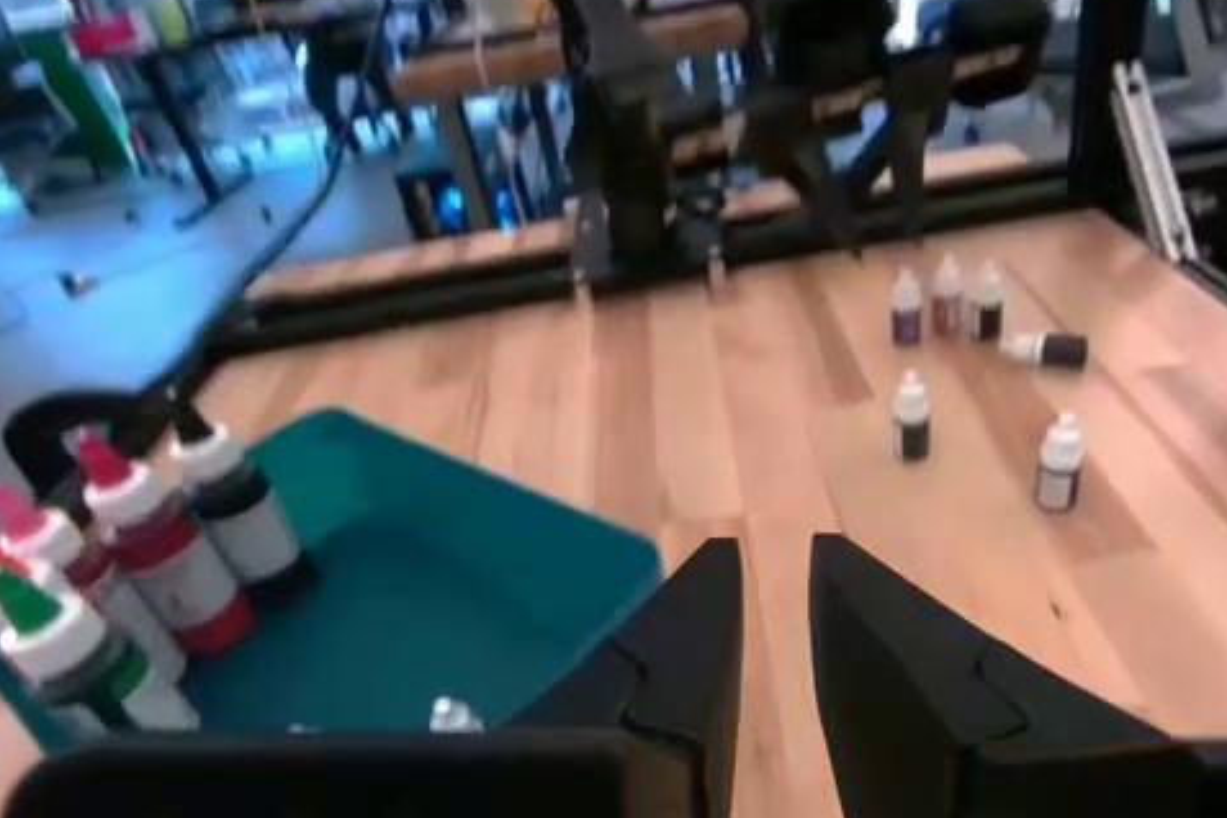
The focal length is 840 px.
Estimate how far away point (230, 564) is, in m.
0.40
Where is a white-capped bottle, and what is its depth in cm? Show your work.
Pixel: (1066, 441)
Opposite edges: (1053, 511), (1068, 414)
Span in the image = sqrt((1068 - 1053)**2 + (511 - 414)**2) = 98 px
True span ~ 4.7 cm
Depth = focal length * true span / span in the image = 840 * 4.7 / 98 = 40.3 cm
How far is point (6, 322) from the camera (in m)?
3.36
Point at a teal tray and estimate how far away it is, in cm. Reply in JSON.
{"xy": [482, 580], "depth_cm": 41.5}
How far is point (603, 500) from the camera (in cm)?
45.5
